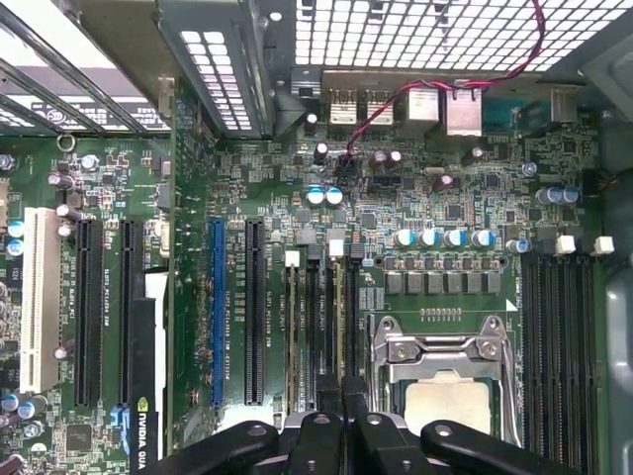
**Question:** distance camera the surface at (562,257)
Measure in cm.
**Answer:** 20.1 centimetres.

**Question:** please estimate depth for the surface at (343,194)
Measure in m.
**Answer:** 0.204 metres.

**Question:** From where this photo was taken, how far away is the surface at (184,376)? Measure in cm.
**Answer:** 13.9 centimetres.

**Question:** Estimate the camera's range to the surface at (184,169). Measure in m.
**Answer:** 0.139 metres.

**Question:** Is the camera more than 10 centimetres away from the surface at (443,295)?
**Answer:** Yes.

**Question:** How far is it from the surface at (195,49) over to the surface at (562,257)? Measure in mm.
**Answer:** 195 millimetres.

